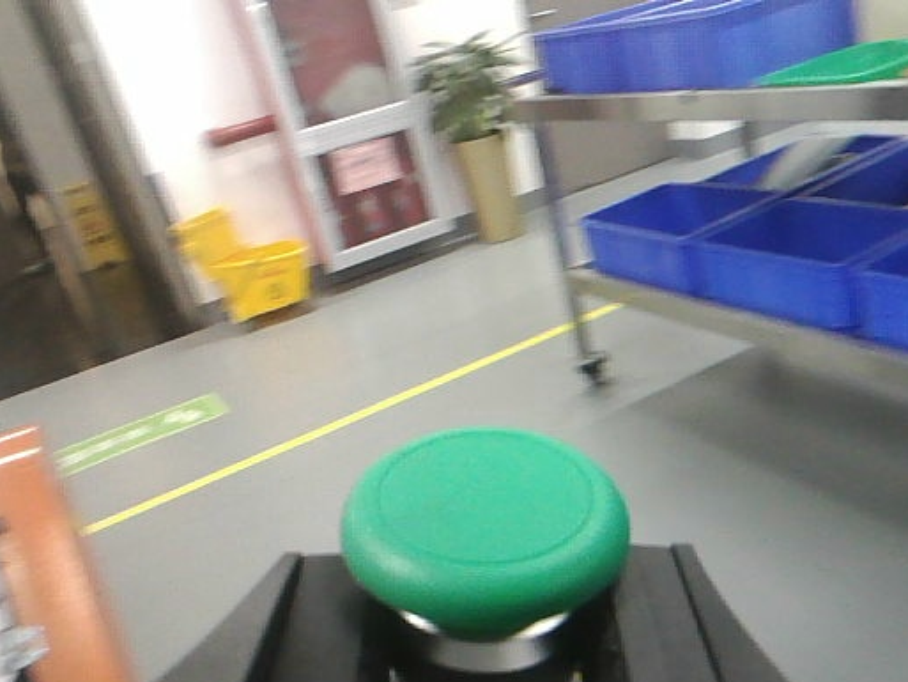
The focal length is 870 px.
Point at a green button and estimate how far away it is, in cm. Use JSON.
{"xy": [484, 532], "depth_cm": 9.8}
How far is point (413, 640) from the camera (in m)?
0.10
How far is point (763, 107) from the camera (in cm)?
166.1
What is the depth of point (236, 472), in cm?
275.3
